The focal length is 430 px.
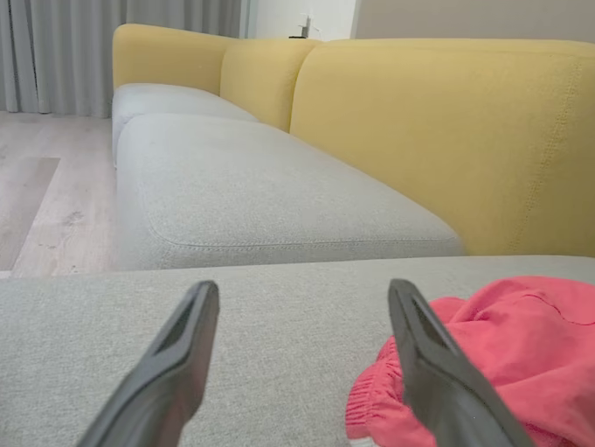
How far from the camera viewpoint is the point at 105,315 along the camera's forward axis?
31.2cm

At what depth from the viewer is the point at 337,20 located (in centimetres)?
198.1

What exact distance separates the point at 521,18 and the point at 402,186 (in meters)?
0.546

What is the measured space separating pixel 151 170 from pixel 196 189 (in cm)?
17.1

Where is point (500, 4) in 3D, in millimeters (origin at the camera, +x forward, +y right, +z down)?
(1161, 537, -578)

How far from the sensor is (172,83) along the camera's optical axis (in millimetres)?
2625

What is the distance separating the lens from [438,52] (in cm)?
97.0

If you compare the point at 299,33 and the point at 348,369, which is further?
the point at 299,33

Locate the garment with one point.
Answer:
[574,357]

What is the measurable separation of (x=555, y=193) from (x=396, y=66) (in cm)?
52.1

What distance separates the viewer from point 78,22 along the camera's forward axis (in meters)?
3.090

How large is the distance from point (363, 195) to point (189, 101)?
1326 millimetres

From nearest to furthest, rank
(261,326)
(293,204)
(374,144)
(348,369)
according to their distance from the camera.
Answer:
(348,369) → (261,326) → (293,204) → (374,144)

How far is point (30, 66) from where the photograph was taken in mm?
3061

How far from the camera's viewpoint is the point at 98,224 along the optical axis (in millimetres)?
1403

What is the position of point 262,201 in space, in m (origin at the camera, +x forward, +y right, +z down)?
(0.690, -0.055, -0.034)

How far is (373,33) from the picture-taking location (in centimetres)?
173.8

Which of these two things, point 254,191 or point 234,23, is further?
point 234,23
